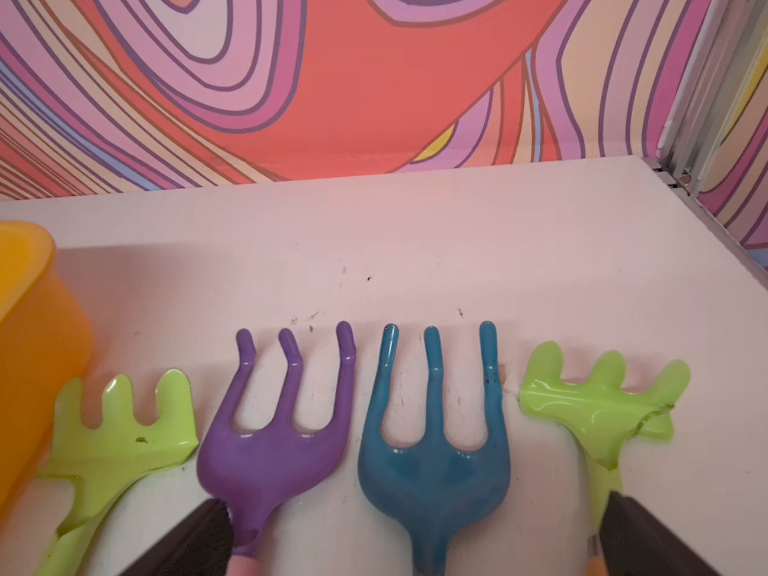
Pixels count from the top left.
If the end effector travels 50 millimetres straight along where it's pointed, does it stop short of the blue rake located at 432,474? yes
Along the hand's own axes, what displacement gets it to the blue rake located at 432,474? 3 millimetres right, 64 millimetres down, 67 millimetres forward
